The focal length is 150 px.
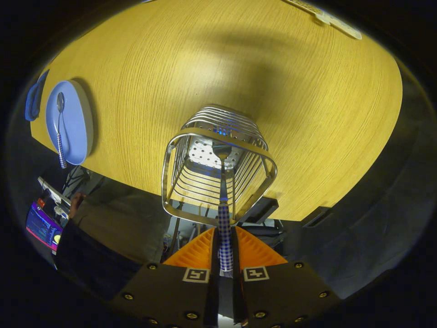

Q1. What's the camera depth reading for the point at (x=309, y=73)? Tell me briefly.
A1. About 5.0 inches.

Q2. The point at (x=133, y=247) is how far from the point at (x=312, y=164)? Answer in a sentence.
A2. I get 18.1 inches.

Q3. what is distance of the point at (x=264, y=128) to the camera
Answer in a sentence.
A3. It's 7.2 inches away.

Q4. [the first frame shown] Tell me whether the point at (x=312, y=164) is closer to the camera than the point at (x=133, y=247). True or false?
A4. true

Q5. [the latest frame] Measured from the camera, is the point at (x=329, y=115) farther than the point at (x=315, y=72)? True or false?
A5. true

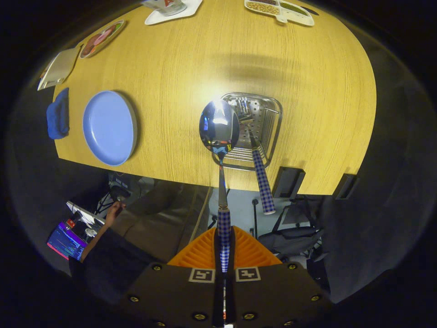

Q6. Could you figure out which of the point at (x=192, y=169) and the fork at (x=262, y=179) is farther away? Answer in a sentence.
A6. That's the point at (x=192, y=169).

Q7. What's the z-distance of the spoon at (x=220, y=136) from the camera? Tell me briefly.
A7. 6.2 inches.

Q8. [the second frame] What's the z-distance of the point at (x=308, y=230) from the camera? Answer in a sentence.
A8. It's 28.4 inches away.

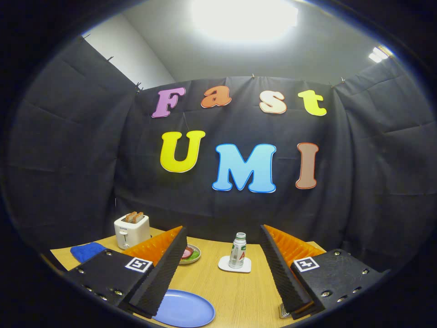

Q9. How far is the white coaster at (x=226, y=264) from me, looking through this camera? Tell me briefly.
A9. Estimated at 19.2 inches.

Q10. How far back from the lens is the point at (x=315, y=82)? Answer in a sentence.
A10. That's 33.9 inches.

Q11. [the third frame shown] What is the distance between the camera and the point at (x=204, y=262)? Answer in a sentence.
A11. It's roughly 19.6 inches from the lens.

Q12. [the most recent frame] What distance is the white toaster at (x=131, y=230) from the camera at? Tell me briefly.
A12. Somewhere near 19.9 inches.

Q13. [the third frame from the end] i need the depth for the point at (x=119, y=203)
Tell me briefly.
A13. About 15.5 inches from the camera.

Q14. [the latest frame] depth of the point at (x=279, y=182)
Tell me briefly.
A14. Looks like 30.9 inches.

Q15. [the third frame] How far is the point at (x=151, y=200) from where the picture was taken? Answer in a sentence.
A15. It's about 36.8 inches away.

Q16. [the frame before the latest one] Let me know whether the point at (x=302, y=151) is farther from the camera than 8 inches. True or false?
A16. true

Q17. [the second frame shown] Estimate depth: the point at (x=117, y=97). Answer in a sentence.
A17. It's 9.6 inches away.

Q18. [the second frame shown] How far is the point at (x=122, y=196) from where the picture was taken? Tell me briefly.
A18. Close to 47.8 inches.

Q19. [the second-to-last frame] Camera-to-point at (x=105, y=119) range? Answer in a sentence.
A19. The camera is 11.0 inches from the point at (x=105, y=119).

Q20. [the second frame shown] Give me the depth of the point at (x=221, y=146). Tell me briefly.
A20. Depth: 6.4 inches.

